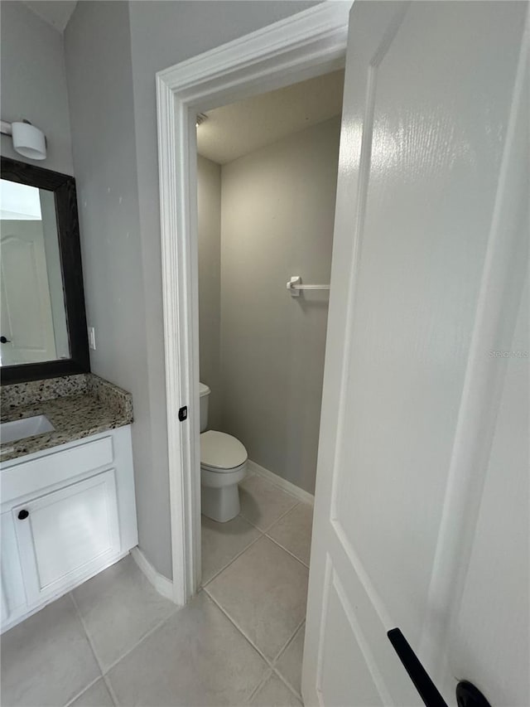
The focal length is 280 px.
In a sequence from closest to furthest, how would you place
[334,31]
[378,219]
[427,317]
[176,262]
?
[427,317]
[378,219]
[334,31]
[176,262]

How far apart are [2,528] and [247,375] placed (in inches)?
60.1

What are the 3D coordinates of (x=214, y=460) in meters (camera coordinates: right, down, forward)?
(-0.31, 0.66, 1.71)

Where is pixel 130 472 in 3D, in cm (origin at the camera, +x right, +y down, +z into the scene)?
(-68, 60, 140)

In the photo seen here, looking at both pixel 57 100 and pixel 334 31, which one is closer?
pixel 334 31

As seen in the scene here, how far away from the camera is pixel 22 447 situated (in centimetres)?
106

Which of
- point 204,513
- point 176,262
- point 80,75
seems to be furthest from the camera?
point 204,513

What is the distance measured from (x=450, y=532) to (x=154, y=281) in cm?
109

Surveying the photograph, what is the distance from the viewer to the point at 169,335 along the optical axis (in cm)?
105

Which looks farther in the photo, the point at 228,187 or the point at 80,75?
the point at 228,187

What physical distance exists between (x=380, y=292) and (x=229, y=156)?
1992 mm

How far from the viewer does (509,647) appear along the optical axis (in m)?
0.29

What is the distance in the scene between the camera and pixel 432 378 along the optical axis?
40 cm

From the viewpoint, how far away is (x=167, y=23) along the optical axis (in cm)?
86

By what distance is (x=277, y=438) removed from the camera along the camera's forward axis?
6.95 ft

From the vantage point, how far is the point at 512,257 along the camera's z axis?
304 mm

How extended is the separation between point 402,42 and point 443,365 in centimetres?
54

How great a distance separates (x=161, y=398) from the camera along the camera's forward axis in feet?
3.72

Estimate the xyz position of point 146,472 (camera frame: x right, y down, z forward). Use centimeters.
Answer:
(-57, 57, 132)

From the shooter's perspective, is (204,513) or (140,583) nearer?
(140,583)

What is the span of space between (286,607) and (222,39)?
2.15 meters

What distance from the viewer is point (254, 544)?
164 cm

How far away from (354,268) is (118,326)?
1.12 metres
